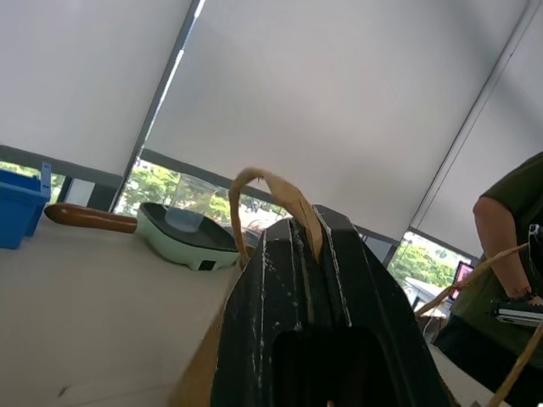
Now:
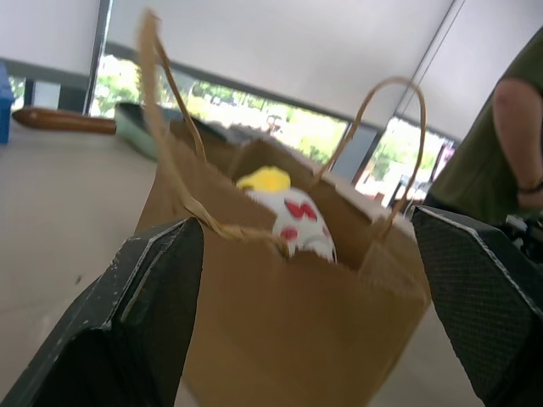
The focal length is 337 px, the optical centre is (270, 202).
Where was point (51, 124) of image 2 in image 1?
[77, 220]
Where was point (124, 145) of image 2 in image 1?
[140, 243]
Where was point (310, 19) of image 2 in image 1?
[328, 139]
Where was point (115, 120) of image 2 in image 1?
[137, 219]
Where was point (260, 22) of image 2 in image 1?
[282, 140]
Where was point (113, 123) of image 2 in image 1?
[134, 221]
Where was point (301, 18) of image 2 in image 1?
[320, 138]
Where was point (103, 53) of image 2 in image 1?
[139, 159]
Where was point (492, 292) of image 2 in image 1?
on the gripper
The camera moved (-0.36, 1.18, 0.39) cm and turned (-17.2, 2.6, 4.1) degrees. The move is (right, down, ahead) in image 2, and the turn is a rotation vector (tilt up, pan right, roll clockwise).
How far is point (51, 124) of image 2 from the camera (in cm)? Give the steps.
In image 1: (77, 220)
Lens distortion: small
Without the rotation = (77, 220) rotated by (17.2, -2.6, -4.1) degrees = (49, 132)
Parallax in y = 132 - 124 = 8 px, too small to triangulate
Depth by eye ≈ 47.5 cm
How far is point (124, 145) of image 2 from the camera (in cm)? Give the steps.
In image 1: (140, 243)
Lens distortion: small
Without the rotation = (140, 243) rotated by (17.2, -2.6, -4.1) degrees = (121, 151)
Parallax in y = 151 - 145 = 6 px, too small to triangulate
Depth by eye ≈ 55.0 cm
